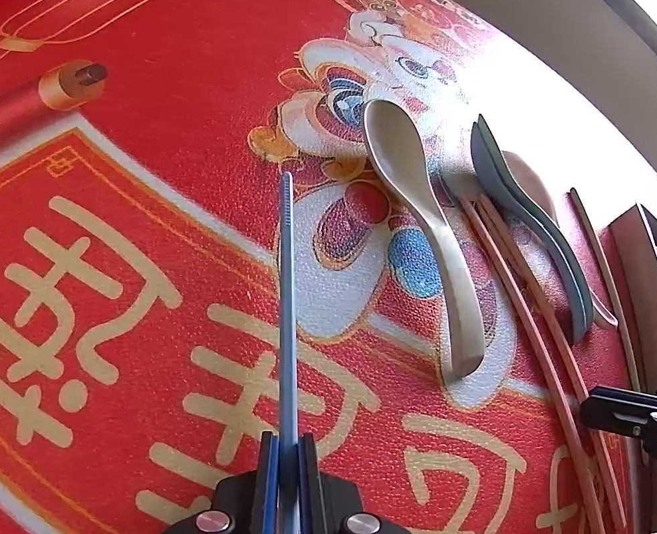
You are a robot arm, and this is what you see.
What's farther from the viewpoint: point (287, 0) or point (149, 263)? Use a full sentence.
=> Ranking point (287, 0) and point (149, 263) by depth, the farther comes out as point (287, 0).
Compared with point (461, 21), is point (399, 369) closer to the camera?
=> Yes.
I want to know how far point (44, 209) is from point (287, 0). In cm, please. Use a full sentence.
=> The estimated distance from point (287, 0) to point (44, 209) is 27.1 cm.
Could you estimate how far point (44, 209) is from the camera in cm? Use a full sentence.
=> From the lens, point (44, 209) is about 13.8 cm away.
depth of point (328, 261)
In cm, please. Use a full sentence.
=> From the viewpoint of this photo, point (328, 261) is 17.4 cm away.
